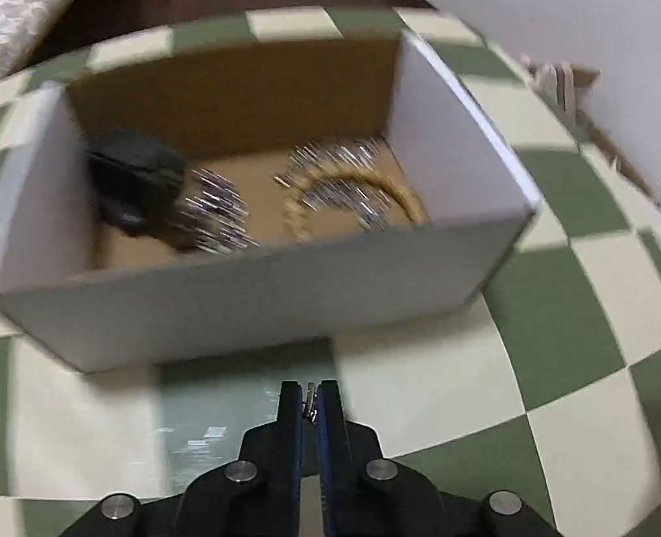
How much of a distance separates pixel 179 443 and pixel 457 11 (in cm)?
153.6

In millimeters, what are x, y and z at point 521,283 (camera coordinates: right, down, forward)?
(99, 7, 188)

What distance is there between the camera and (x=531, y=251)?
20.0 centimetres

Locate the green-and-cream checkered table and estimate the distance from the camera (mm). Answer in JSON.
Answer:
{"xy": [595, 302], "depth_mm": 187}

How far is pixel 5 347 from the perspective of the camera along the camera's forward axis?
144 millimetres

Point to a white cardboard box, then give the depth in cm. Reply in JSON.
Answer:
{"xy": [250, 314], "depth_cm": 13.2}

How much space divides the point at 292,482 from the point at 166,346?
0.285 ft

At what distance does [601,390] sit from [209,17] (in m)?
1.637

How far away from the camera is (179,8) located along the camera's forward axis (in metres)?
1.339

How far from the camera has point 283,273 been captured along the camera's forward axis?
0.114 metres

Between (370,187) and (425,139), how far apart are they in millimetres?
41

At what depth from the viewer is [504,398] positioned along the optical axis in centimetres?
15.6

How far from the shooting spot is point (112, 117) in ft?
0.561

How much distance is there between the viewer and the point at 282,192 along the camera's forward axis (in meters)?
0.202

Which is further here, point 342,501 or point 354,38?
point 354,38

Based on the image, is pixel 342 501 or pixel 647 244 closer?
pixel 342 501

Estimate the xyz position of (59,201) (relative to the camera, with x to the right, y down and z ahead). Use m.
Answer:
(-0.118, -0.031, 0.143)

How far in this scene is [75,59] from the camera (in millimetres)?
286

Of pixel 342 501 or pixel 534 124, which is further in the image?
pixel 534 124
